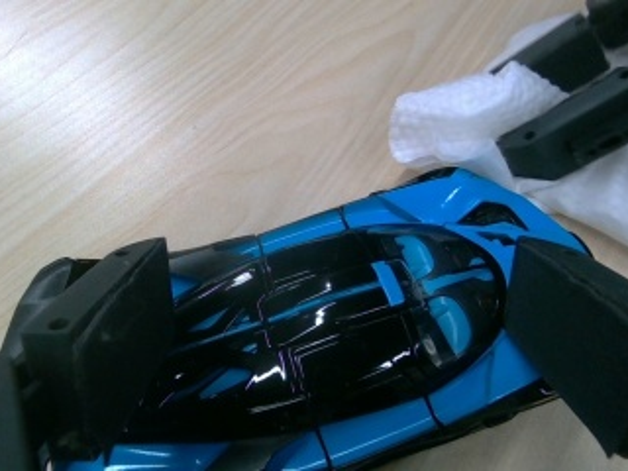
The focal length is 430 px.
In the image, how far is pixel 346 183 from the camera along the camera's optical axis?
15.9 centimetres

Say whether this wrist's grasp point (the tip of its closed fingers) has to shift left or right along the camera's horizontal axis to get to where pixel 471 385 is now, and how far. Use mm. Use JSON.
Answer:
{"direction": "right", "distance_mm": 26}

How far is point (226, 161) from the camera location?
0.167 m

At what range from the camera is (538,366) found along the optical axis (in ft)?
0.273

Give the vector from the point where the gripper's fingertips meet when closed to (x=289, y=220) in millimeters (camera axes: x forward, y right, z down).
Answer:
(37, -14, -13)

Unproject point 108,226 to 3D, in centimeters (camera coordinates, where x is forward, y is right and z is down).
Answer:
(15.2, -7.5, -0.3)

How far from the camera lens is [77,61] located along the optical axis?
20.6cm

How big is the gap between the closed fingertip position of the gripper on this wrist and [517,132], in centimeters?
7.2

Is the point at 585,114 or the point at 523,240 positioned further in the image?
the point at 585,114

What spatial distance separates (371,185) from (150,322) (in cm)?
10.1

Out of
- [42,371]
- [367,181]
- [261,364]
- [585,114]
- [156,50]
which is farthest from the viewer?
[156,50]

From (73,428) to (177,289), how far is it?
38mm

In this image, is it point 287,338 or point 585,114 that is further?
point 585,114

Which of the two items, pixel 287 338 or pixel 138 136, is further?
pixel 138 136

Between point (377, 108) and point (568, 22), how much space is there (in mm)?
70

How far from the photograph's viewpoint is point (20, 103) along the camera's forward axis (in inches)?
7.53

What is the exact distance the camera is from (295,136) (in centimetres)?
17.3

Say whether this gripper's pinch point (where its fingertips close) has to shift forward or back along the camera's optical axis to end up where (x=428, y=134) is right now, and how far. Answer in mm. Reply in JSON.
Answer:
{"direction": "forward", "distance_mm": 27}

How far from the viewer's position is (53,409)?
0.059 metres

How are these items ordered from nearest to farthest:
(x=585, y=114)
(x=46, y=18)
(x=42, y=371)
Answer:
(x=42, y=371), (x=585, y=114), (x=46, y=18)

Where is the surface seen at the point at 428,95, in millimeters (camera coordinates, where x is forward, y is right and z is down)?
(140, 37, -46)

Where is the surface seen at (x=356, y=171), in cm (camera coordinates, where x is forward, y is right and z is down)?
(16.2, 1.6, -2.4)

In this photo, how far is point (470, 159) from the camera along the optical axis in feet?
0.453

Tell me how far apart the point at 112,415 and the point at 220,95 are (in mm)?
153

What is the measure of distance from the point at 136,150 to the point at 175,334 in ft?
0.364

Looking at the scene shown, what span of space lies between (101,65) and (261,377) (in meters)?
0.190

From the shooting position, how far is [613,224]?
140 mm
